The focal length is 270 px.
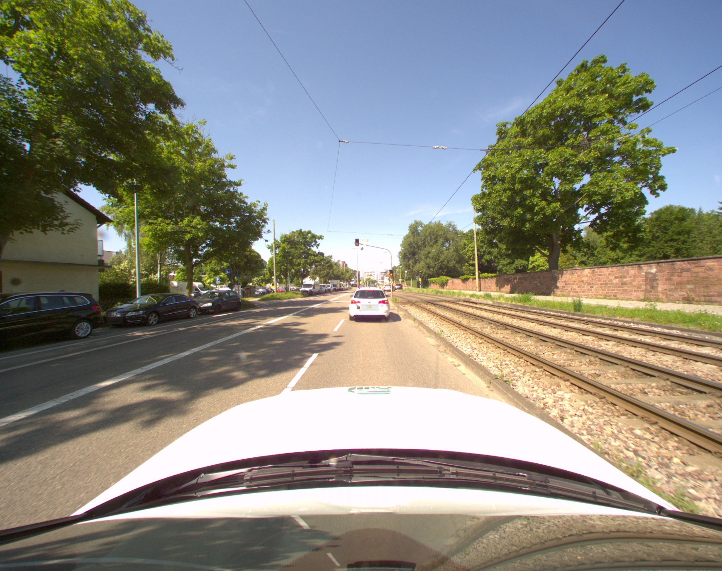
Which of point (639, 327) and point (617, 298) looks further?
point (617, 298)

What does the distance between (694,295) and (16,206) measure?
87.3 feet

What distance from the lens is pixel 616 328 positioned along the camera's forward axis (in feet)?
27.7

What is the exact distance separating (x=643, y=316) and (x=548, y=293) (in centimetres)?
1423

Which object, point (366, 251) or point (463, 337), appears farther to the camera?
point (366, 251)

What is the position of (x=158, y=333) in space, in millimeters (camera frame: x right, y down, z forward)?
(-7509, 1775, 9763)

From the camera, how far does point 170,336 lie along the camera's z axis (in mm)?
8676

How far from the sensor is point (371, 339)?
755cm

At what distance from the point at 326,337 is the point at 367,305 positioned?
332 cm

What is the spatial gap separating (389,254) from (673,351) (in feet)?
81.2

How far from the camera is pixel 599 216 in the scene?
22.1 meters

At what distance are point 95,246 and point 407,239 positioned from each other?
63.1 meters

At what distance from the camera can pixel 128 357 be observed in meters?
5.95

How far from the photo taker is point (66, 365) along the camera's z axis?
5625 mm

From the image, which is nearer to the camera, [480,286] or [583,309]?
[583,309]

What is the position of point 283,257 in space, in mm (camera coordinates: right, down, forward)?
(-11777, -3756, 38517)

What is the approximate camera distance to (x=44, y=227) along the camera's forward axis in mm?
10395

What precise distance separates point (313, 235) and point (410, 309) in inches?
1425

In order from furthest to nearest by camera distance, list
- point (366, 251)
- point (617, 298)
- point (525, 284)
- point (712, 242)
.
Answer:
point (712, 242)
point (366, 251)
point (525, 284)
point (617, 298)

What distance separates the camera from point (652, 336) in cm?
723

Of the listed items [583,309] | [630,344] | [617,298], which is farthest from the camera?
[617,298]

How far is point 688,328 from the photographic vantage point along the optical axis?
720cm

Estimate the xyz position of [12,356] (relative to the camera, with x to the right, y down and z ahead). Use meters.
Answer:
(-9.04, 1.84, 6.91)
